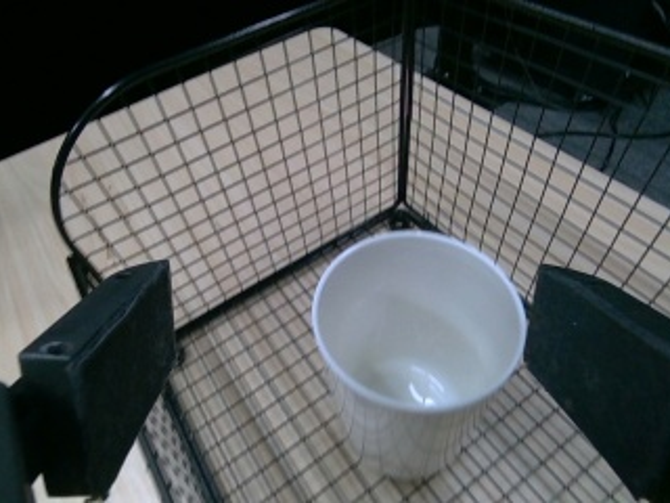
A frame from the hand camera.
1. The point at [618, 330] is how far from the camera? Give it in inches. No need to be exact. Answer in a sentence.
Seen from the camera, the point at [618, 330] lies at a depth of 3 in.
2. The point at [246, 80] is how far from the camera? Give it in inches. No need to be exact. Answer in a sentence.
Seen from the camera, the point at [246, 80] lies at a depth of 19 in.
3. The point at [480, 411] is how far from the camera? Give it in inches. No need to be exact. Answer in a sentence.
Seen from the camera, the point at [480, 411] lies at a depth of 6 in.
4. The point at [514, 323] is how far from the camera? Give it in inches. No need to be exact. Answer in a sentence.
Seen from the camera, the point at [514, 323] lies at a depth of 6 in.
5. The point at [315, 208] is how far from the camera? Give it in inches. No need to be exact. Answer in a sentence.
Seen from the camera, the point at [315, 208] lies at a depth of 14 in.
6. The point at [185, 325] is how far from the camera? Give it in inches. No need to be exact. Answer in a sentence.
Seen from the camera, the point at [185, 325] lies at a depth of 11 in.
7. How far from the point at [514, 323] is the point at [315, 208]? Give it in inches. No need to be exact. Answer in a sentence.
The distance from the point at [315, 208] to the point at [514, 323] is 9 in.
8. does the point at [101, 457] sit further than 5 in away from the lens
No
